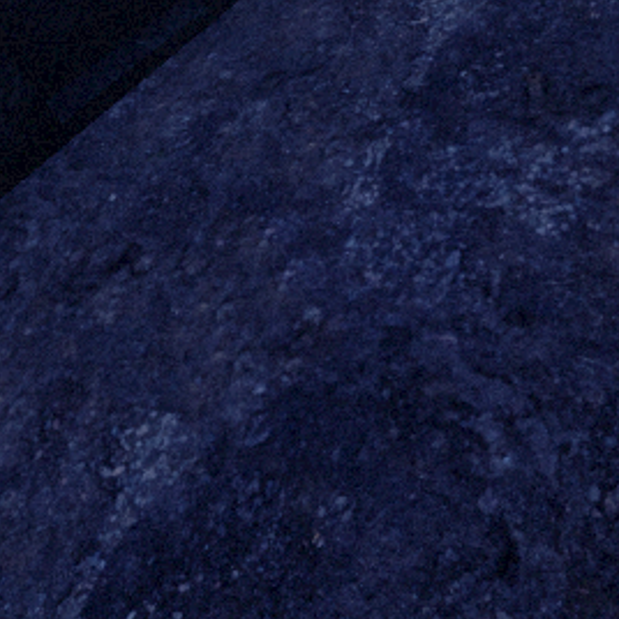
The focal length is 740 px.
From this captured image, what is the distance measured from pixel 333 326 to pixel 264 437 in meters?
0.62

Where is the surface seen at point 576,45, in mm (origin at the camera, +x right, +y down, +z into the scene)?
(1589, -1579, 4159)

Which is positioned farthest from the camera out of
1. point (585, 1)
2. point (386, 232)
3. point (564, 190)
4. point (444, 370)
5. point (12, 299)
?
point (12, 299)

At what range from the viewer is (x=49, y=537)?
3772 mm

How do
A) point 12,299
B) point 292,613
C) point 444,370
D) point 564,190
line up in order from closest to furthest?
point 292,613, point 444,370, point 564,190, point 12,299

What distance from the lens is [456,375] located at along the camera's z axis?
3.44m

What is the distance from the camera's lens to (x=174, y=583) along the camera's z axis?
3.44 meters

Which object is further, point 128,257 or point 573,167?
point 128,257

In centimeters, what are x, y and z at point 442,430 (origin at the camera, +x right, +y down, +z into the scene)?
(57, 49, 334)

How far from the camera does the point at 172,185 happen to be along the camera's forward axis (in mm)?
4742

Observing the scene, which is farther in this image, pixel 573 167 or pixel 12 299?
pixel 12 299

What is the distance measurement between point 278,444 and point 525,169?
188 cm

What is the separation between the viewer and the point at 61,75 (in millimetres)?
5440

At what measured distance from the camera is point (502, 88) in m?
4.19

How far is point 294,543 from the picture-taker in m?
3.34

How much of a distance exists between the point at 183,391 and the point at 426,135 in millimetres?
1962

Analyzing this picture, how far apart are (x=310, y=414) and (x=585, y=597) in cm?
133

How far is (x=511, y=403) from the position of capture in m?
3.29

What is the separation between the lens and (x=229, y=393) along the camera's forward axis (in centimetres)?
381

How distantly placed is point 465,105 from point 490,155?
0.45 m

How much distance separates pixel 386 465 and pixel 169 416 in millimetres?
1158

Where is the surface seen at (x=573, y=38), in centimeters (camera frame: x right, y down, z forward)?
(159, -164, 420)
